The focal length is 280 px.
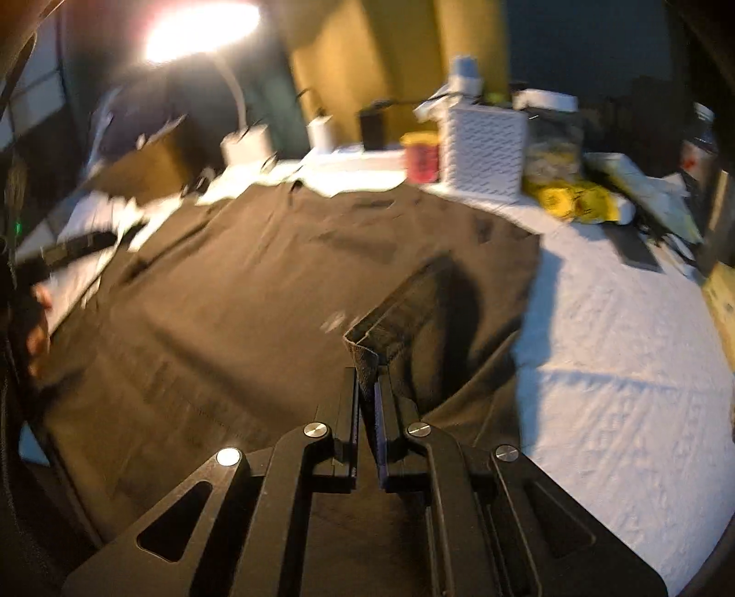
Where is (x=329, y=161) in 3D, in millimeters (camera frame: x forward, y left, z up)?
(392, 54, 208)

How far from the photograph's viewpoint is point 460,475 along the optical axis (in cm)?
5.4

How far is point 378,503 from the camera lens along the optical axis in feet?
0.333

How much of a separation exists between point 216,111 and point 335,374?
55.2 centimetres

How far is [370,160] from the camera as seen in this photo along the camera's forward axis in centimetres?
38.3

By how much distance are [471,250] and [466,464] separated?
18.6cm

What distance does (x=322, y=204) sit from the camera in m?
0.304

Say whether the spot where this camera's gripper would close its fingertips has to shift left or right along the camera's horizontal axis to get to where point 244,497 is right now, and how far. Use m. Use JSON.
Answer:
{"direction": "left", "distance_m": 0.030}

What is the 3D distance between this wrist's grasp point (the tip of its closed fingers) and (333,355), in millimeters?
53

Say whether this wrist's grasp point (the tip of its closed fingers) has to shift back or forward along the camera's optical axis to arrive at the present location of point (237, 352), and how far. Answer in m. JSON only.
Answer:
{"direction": "forward", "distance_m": 0.055}

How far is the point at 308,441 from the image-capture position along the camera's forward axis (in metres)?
0.068

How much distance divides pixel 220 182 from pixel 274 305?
38.7 centimetres

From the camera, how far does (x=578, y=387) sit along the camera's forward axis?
0.135 meters

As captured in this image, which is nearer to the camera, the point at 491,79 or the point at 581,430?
the point at 581,430

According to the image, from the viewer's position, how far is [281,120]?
0.426m

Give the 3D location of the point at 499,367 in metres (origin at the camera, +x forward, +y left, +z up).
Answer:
(0.142, -0.075, -0.038)

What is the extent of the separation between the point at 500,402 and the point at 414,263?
0.126 meters

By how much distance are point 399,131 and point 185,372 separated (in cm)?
41.9

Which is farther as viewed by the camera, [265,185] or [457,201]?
[265,185]

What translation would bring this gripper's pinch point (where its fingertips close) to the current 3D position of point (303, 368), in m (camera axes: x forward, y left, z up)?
(0.043, 0.040, -0.007)

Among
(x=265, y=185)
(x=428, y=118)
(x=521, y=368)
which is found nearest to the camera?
(x=521, y=368)

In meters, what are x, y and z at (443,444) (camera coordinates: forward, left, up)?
(0.066, -0.021, -0.039)

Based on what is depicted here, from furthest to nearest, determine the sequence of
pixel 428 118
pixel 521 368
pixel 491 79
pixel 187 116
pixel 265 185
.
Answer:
pixel 187 116 → pixel 265 185 → pixel 428 118 → pixel 491 79 → pixel 521 368

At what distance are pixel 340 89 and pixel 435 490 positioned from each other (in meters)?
0.474

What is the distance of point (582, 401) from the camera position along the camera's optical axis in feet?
0.420

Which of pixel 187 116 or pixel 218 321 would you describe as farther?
pixel 187 116

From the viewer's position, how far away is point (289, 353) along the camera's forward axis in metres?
0.181
